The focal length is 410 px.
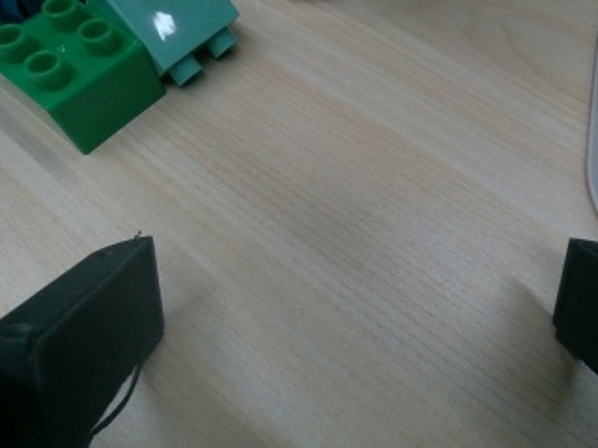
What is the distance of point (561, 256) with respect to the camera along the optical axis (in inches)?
3.98

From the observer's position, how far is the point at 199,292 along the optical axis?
102 millimetres

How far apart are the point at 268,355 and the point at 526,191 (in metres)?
0.08

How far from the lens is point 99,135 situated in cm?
12.1

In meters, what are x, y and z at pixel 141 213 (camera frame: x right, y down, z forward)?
(-0.043, -0.003, 0.113)

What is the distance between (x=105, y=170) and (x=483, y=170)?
109 millimetres

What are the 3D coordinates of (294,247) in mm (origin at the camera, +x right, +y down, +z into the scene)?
(-1, 6, 106)

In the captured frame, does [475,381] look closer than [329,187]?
Yes

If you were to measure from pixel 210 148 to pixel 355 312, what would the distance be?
2.53 inches

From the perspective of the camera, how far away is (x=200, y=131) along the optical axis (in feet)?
0.41

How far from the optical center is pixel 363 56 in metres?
0.14

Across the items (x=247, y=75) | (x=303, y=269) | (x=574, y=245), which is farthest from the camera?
(x=247, y=75)

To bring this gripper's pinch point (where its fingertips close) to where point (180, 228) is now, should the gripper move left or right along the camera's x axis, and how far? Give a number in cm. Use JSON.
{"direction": "left", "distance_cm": 4.6}

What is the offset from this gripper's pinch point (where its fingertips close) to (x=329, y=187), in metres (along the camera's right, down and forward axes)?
(-0.006, -0.017, 0.002)

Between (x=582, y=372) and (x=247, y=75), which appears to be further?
(x=247, y=75)

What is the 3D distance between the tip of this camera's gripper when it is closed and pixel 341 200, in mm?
13

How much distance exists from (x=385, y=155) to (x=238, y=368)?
0.07 m

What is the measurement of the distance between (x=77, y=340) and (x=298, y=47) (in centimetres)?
11.6

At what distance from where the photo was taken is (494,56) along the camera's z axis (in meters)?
0.13

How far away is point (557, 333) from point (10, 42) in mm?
160

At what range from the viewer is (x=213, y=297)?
0.332 ft

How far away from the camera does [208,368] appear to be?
3.69 inches

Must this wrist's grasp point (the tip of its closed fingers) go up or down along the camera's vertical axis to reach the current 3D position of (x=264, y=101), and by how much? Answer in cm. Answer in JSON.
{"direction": "up", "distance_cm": 4.5}

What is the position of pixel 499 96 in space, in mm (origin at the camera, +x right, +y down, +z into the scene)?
(64, -41, 126)

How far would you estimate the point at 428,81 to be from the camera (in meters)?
0.13

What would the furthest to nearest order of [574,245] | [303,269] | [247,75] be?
[247,75] > [303,269] > [574,245]

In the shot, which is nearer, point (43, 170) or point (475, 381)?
point (475, 381)
